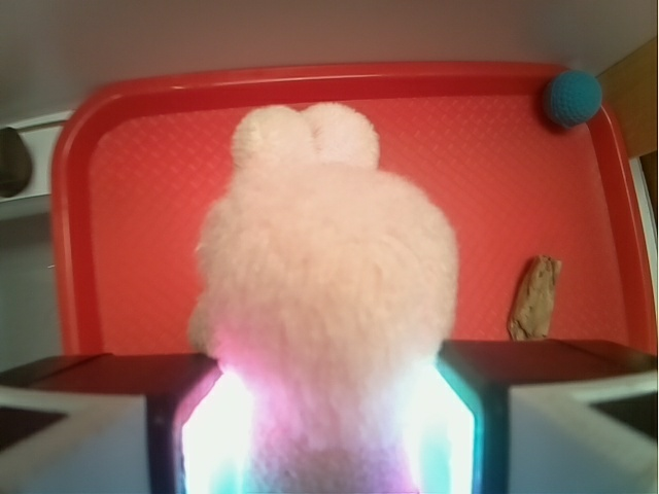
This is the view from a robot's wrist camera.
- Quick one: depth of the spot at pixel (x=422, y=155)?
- about 244 millimeters
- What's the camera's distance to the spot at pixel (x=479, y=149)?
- about 249 millimeters
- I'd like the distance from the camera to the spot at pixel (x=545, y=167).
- about 255 millimeters
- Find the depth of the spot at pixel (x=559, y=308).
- about 246 millimeters
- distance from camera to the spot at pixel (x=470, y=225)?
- about 243 millimeters
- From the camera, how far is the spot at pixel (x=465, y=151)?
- about 248 millimeters
